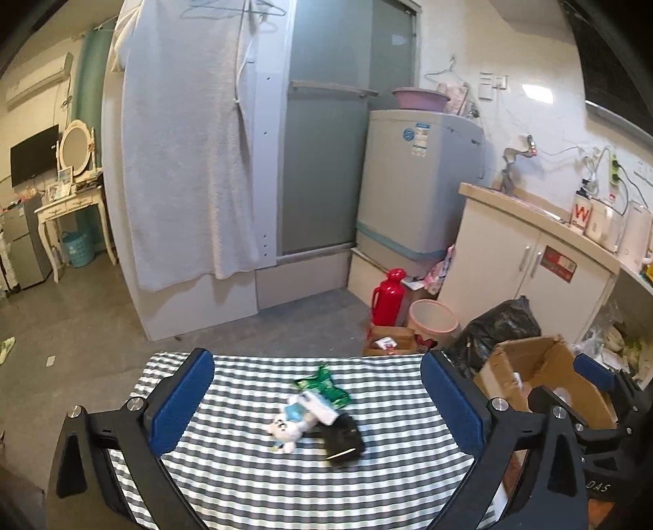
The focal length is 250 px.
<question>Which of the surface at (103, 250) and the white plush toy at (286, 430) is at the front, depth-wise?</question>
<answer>the white plush toy at (286, 430)</answer>
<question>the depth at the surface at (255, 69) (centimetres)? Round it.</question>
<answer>73 cm</answer>
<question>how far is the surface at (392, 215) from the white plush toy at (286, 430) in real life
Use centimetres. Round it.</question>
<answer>105 cm</answer>
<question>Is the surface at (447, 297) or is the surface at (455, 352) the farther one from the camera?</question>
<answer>the surface at (447, 297)</answer>
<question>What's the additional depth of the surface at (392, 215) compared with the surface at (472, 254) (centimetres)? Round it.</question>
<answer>21 cm</answer>
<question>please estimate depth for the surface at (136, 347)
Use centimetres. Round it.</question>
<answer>101 cm</answer>
